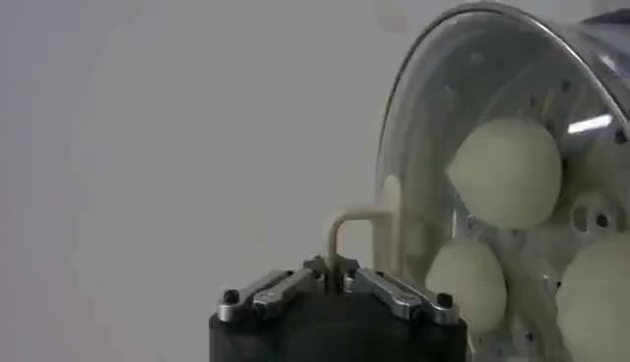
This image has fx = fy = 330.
**Question:** which one is more distant the surface at [263, 70] or the surface at [569, 310]
**Answer:** surface at [263, 70]

**Question:** Is the surface at [103, 17] more than 40 inches from where the picture was taken?
**Answer:** no

**Question:** Depth to the surface at [158, 127], please. Report lengths in inches.
**Answer:** 20.1

**Question:** how far apart the surface at [263, 70] and the surface at [252, 271]
Report lengths in inches.
**Answer:** 12.8

**Question:** How far off is the surface at [252, 271] from whoever took this picture (inches)?
**Answer:** 20.9

